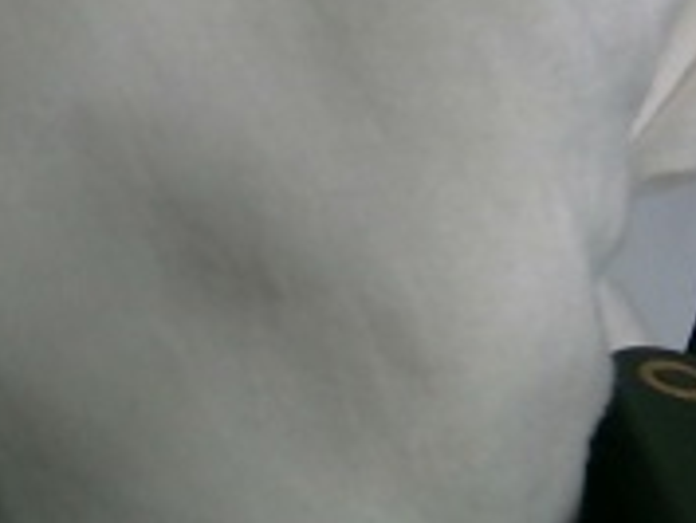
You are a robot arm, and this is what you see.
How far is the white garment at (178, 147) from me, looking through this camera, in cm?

Depth: 6.0 cm.

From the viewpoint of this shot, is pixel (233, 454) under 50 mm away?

No.

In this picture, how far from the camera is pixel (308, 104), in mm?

Around 63 mm.

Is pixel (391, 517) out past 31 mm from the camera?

Yes.

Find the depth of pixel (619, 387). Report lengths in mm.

Roughly 82 mm.

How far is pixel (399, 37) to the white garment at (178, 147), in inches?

Just about 0.7 in.

